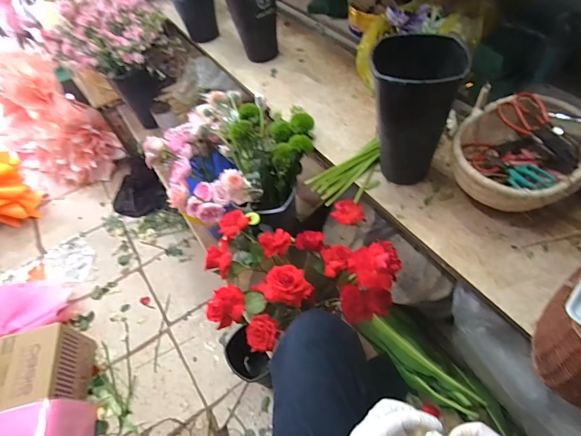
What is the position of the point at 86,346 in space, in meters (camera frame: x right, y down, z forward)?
(-0.835, 0.534, 1.539)

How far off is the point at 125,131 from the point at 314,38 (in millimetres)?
1364

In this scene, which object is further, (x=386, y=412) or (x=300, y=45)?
(x=300, y=45)

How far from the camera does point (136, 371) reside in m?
1.510

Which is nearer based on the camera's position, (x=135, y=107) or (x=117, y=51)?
(x=117, y=51)

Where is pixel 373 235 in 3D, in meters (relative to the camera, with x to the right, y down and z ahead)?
(0.248, 0.050, 1.002)

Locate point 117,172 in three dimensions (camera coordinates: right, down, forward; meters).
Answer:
(-1.129, -0.300, 2.434)

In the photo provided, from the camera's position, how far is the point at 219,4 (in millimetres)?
1644

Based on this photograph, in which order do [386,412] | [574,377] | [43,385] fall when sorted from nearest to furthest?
1. [386,412]
2. [574,377]
3. [43,385]

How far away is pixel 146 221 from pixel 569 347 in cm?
201.6

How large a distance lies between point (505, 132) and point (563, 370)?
0.635 m

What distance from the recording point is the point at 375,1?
53.32 inches

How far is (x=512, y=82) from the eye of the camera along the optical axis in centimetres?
111.8

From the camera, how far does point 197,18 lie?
151.6cm

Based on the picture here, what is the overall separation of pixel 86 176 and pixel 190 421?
1.695 metres

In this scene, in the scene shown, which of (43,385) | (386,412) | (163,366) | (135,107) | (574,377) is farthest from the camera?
(135,107)

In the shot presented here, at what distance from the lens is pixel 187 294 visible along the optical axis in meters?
1.702

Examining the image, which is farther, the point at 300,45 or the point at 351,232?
the point at 300,45

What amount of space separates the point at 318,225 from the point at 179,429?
0.939 meters

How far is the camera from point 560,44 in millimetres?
1030

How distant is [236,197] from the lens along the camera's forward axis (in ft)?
3.389

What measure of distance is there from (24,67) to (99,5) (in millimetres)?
877

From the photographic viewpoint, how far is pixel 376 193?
0.855 meters
